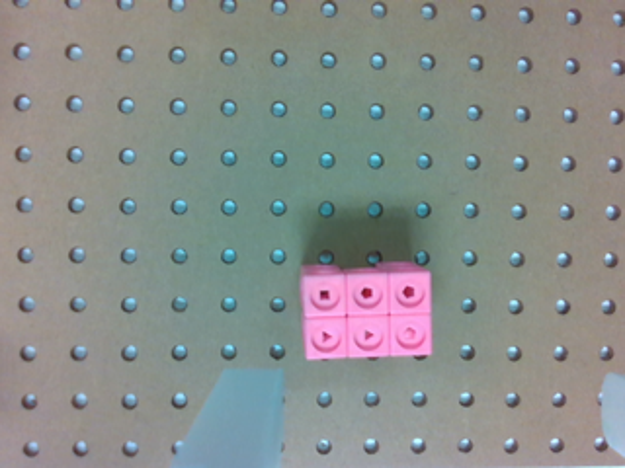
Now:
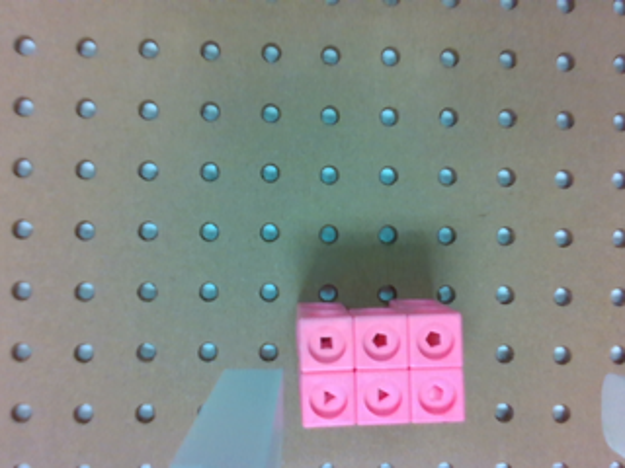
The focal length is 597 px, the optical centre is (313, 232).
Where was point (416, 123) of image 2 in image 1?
[399, 117]
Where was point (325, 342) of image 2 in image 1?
[323, 294]
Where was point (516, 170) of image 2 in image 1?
[481, 156]
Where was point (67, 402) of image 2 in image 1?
[116, 345]
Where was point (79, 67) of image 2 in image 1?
[119, 70]
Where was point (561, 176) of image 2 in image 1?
[518, 160]
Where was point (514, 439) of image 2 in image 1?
[476, 374]
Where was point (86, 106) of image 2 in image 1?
[126, 103]
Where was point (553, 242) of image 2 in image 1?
[510, 215]
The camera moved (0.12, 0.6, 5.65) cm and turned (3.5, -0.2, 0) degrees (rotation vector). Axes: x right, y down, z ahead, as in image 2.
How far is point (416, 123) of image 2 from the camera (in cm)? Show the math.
Same point in image 1: (399, 117)
Lens distortion: small
Corrected for the turn = (399, 117) rotated by (-3.5, 0.2, 0) degrees = (400, 154)
Disparity in y = 154 - 123 = 31 px
Pixels from centre = 154 - 232 = -78 px
Depth = (focal length * move down - pixels from centre * move ahead) / disparity = (597 * 0.6 - (-78) * 5.65) / 31 = (358.2 - (-440.7)) / 31 = 798.9 / 31 = 25.8 cm
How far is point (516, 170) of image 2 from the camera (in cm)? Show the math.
Same point in image 1: (481, 156)
Lens distortion: small
Corrected for the turn = (481, 156) rotated by (-3.5, 0.2, 0) degrees = (482, 193)
Disparity in x = 482 - 516 = -34 px
Pixels from centre = 482 - 313 = 169 px
Depth = (focal length * move right - pixels from centre * move ahead) / disparity = (597 * 0.12 - 169 * 5.65) / (-34) = (71.64 - 954.85) / (-34) = -883.21 / (-34) = 26.0 cm
